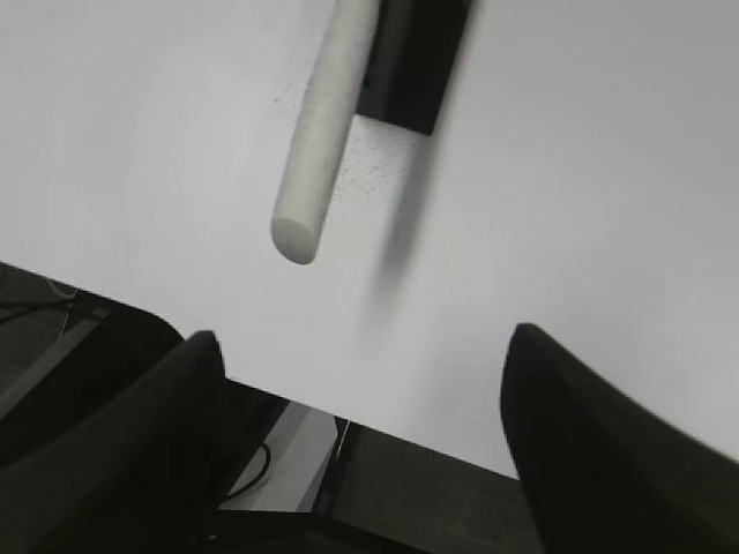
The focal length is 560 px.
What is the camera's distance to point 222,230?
0.362 metres

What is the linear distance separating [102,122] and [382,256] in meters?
0.199

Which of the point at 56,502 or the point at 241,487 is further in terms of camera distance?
the point at 241,487

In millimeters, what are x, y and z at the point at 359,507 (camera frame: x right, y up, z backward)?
(-23, -470, -1064)

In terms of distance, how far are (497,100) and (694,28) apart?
0.408 ft

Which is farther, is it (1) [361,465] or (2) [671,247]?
(1) [361,465]

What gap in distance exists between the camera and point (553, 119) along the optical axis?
350mm

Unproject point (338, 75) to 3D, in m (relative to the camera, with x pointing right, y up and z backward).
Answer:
(-0.012, 0.067, -0.210)

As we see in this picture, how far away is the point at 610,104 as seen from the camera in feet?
1.141

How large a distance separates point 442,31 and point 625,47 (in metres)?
0.111

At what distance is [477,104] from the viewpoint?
13.87 inches

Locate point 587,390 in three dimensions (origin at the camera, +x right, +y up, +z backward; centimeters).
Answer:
(3.4, -2.1, -9.1)

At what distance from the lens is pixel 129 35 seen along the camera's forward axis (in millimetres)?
362

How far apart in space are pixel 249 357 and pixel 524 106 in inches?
9.20

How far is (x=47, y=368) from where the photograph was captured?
2.109ft

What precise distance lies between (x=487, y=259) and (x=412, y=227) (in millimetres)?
51

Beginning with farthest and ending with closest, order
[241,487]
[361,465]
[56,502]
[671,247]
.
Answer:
1. [361,465]
2. [241,487]
3. [671,247]
4. [56,502]

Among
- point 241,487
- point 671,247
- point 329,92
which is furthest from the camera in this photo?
point 241,487

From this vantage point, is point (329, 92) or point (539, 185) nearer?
point (329, 92)

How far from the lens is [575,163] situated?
35.0cm

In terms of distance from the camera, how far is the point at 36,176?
1.207ft

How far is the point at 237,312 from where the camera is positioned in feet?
1.194

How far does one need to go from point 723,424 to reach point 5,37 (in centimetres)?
51.3
